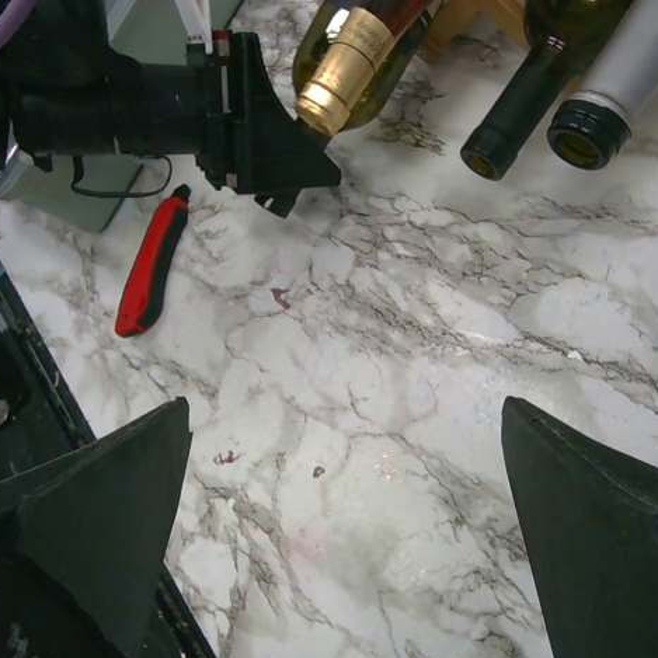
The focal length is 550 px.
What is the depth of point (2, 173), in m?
0.48
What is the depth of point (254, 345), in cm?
44.6
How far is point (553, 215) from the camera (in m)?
0.37
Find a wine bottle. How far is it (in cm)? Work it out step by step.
Location: (375, 27)
Edge pixels: (335, 38), (377, 68)
Size in pixels = sqrt((377 - 335)^2 + (68 - 38)^2) = 52 px
True size: about 2.8 cm
Depth = focal length * true size / size in pixels = 550 * 2.8 / 52 = 29.6 cm
